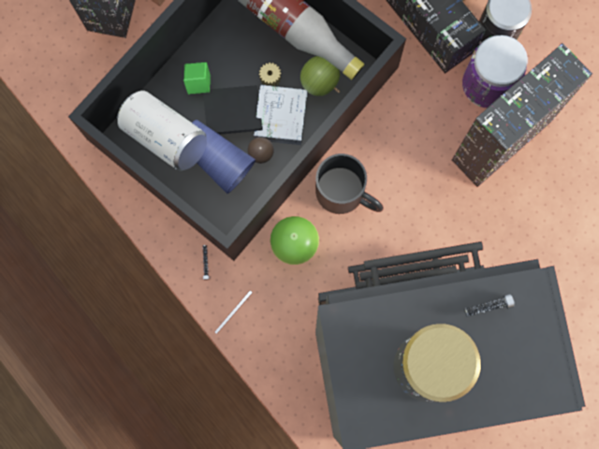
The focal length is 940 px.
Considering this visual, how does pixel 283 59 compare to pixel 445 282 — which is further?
pixel 283 59

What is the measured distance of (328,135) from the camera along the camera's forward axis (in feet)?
4.47

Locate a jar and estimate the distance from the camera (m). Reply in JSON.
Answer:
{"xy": [493, 69], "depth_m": 1.363}

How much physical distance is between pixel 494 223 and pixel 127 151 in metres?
0.57

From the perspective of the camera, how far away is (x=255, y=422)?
2082 mm

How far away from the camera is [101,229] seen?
7.108 feet

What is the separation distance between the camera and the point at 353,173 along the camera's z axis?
1445mm

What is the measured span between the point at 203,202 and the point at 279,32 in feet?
0.92

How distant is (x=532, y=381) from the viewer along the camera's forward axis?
1.00 m

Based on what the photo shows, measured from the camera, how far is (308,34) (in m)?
1.38

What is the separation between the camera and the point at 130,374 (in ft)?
6.75

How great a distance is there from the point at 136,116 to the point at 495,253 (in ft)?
1.87

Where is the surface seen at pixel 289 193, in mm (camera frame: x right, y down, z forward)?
(-15, -47, 1426)

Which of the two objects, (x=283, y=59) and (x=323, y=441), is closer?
(x=323, y=441)

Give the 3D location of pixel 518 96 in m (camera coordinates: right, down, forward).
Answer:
(0.288, -0.169, 1.242)

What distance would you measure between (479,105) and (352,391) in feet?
2.04

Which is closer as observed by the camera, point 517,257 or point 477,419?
point 477,419

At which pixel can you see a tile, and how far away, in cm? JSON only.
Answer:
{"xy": [232, 109], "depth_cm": 144.1}

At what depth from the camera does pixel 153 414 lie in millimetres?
1937
